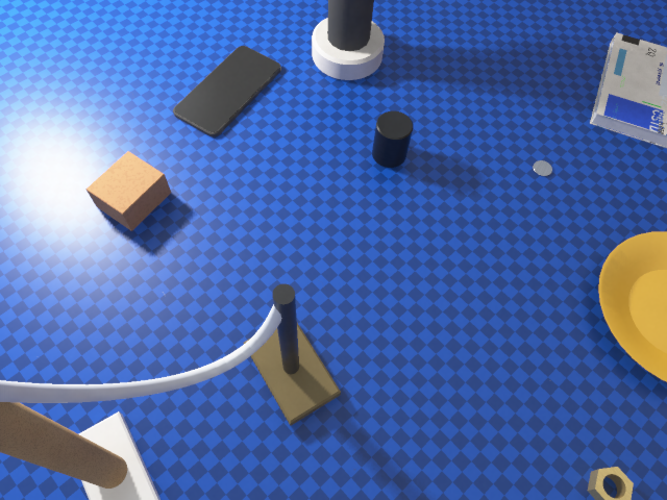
In this picture, how far from the camera is the nut at (618, 480)? Use cm.
53.2
how about the phone at (227, 91), is it farther than 54 cm from the camera
Answer yes or no.
Yes.
The box at (129, 190) or point (579, 495), which one's closer?
point (579, 495)
Less than 110 cm from the camera: is that where the cylinder at (392, 139) is? Answer yes or no.
Yes.
